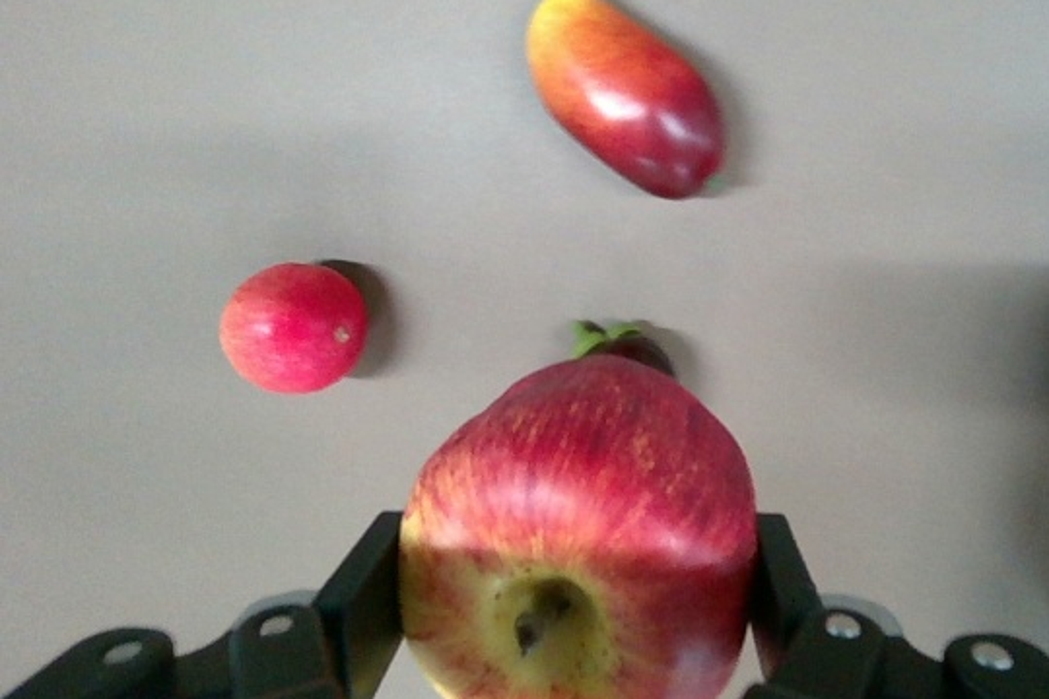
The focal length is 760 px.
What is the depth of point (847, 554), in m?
0.429
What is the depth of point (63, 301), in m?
0.528
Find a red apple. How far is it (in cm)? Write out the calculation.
Position in the image: (296, 319)
Edges: (220, 327), (366, 327)
Apparent size = 366 − 220 = 146 px
Real size ≈ 7.9 cm
Depth = focal length × real size / apparent size = 760 × 7.9 / 146 = 41.1 cm
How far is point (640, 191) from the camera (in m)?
0.413
